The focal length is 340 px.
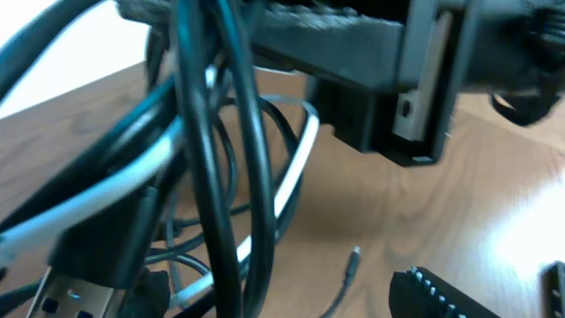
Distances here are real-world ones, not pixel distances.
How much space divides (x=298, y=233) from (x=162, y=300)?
32.1 centimetres

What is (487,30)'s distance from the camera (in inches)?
4.08

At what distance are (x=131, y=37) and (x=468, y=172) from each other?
25.18 inches

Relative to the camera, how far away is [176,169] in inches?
2.96

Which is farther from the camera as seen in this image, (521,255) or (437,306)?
(521,255)

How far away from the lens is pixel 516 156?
65.2 cm

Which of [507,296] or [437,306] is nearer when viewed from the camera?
[437,306]

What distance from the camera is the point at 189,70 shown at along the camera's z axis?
65 mm

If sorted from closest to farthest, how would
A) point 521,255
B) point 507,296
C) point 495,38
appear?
point 495,38, point 507,296, point 521,255

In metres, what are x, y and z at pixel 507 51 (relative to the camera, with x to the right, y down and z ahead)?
(0.074, -0.035, 0.110)

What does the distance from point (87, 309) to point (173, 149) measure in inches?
1.41

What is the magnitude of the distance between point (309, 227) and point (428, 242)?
0.164 metres

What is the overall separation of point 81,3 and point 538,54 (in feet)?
0.449

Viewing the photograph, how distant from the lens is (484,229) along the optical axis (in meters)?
0.483

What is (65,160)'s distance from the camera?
427mm

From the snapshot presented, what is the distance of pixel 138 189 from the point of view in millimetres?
72

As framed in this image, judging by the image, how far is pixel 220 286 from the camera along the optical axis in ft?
0.235

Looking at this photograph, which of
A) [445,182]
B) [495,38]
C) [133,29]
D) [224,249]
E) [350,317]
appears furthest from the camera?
[133,29]

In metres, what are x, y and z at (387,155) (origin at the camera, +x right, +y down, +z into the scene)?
(0.038, -0.001, 0.123)

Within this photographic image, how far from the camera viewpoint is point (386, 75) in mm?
94

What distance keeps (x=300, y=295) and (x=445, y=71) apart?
0.307m

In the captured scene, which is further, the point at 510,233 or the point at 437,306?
the point at 510,233

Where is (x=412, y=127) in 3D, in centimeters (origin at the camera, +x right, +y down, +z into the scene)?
(4.4, -1.1, 11.3)
